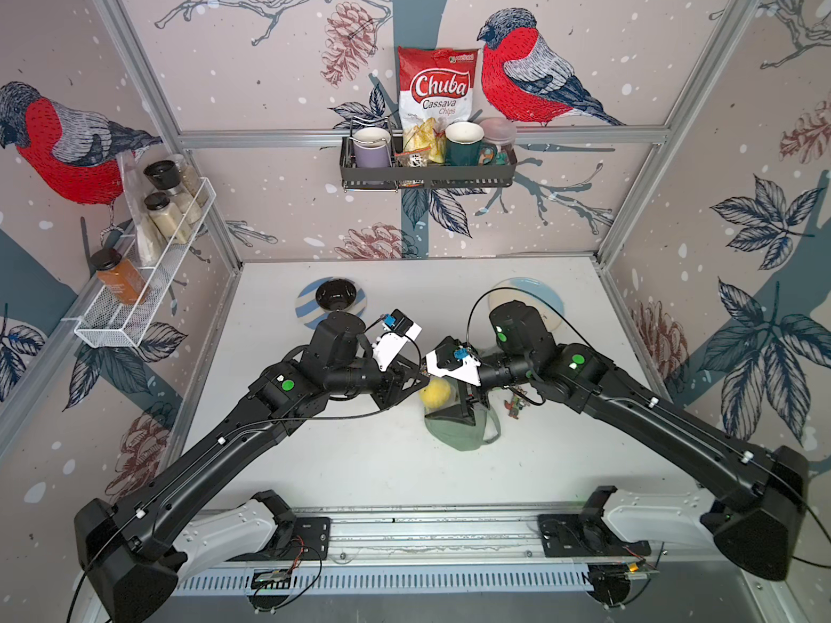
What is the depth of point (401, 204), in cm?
115.2
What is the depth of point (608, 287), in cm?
120.8
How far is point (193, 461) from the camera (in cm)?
43.4
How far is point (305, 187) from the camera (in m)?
1.092
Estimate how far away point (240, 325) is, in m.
1.083
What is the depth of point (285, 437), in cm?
50.6
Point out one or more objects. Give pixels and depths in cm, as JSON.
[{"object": "black bowl", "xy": [331, 290], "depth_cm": 107.6}]
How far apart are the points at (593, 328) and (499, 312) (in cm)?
62.1
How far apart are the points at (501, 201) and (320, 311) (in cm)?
62.6
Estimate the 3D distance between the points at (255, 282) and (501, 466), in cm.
85.7
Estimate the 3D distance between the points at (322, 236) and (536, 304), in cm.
68.2
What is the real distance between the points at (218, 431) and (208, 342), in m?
0.732
